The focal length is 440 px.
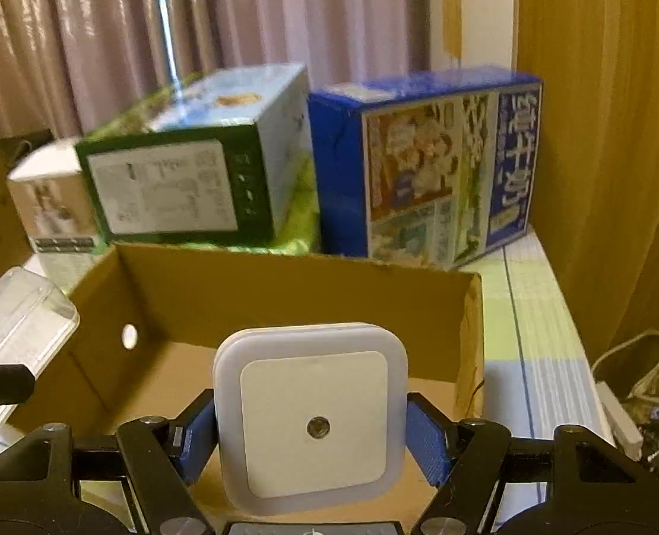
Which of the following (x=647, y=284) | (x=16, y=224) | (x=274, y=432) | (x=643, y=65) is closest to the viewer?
(x=274, y=432)

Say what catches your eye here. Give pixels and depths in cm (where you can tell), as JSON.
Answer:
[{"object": "cardboard box", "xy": [290, 293], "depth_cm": 37.7}, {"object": "white square night light", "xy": [311, 418], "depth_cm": 10.9}, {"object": "clear plastic box", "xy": [11, 323]}]

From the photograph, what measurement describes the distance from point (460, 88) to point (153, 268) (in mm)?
352

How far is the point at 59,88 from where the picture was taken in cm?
130.3

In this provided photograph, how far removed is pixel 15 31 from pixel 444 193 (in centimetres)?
175.1

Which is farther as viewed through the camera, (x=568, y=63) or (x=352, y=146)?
(x=568, y=63)

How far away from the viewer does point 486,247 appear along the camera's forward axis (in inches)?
21.77

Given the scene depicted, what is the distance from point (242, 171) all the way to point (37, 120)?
5.218 ft

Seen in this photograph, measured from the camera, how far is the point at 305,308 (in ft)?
1.258

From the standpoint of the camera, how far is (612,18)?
0.440 m

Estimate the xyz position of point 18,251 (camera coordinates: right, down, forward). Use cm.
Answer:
(-103.2, -7.0, 121.7)

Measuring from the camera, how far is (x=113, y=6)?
1181 mm

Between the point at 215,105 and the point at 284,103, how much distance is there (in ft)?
0.247

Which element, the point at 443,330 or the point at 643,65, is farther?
the point at 643,65

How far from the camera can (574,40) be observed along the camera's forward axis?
1.546 feet

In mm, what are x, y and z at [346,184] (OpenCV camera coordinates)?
(17, -80, 427)

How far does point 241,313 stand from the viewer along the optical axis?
16.07 inches

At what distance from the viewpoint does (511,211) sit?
1.794ft
